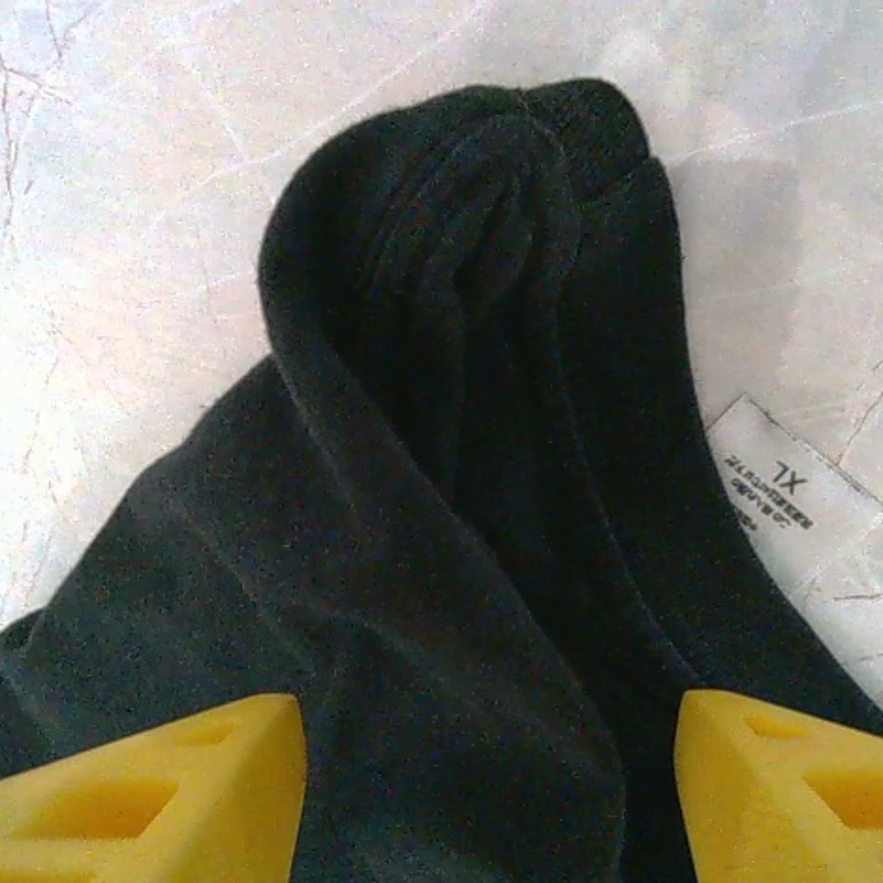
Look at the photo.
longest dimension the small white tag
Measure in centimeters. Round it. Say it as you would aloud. three centimetres
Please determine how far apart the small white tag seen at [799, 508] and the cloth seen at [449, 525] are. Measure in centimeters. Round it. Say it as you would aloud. six centimetres
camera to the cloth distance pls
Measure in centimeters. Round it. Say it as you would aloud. eleven centimetres
